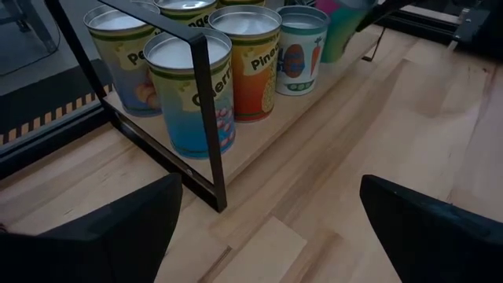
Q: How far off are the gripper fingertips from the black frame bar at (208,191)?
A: 147 mm from the fingertips.
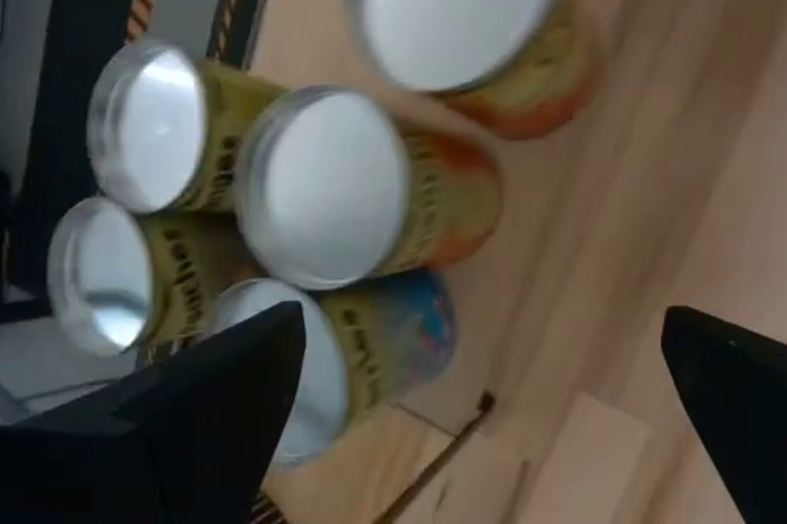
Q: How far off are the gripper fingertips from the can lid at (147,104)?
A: 168 mm from the fingertips.
